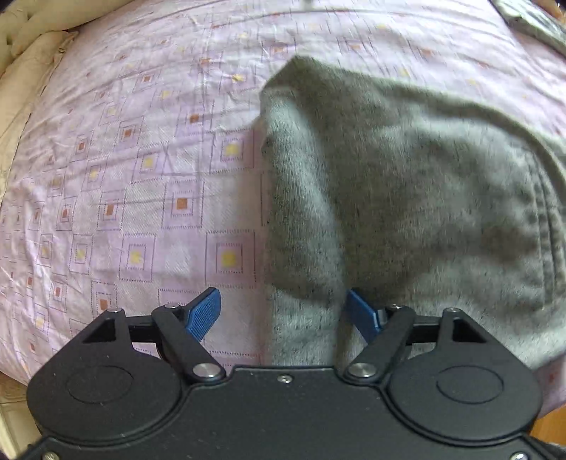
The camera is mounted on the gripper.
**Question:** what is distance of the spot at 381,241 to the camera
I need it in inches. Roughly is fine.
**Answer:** 6 in

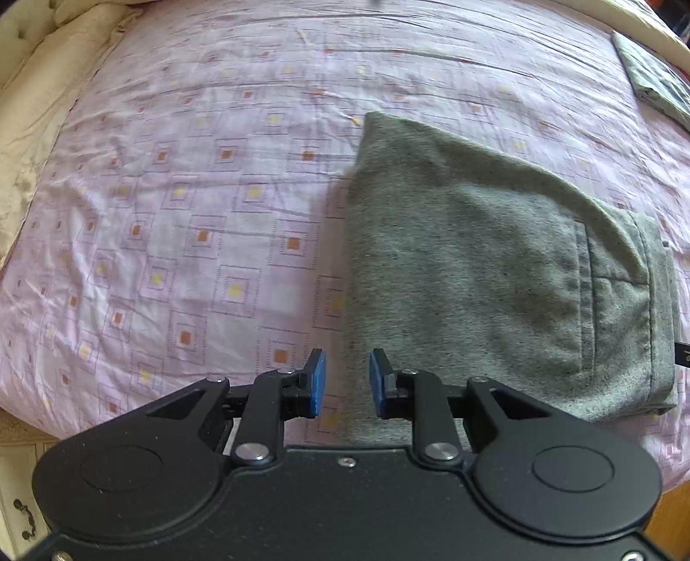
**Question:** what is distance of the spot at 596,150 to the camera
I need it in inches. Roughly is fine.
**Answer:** 10 in

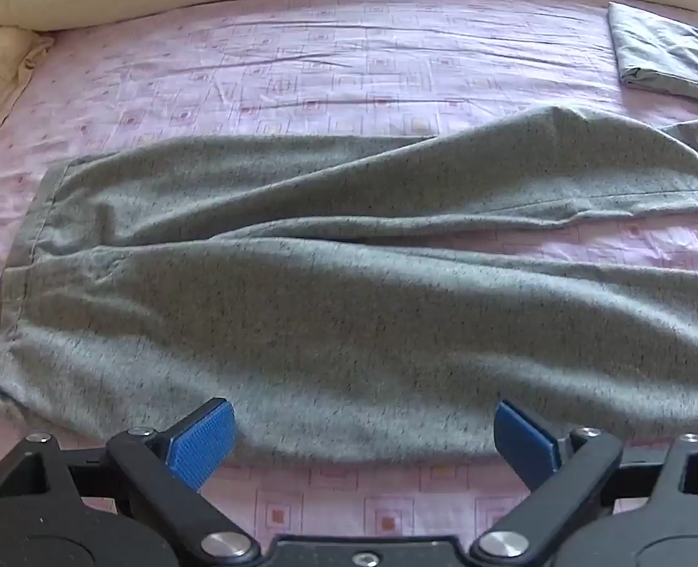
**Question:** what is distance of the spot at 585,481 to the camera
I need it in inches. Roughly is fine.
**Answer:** 3 in

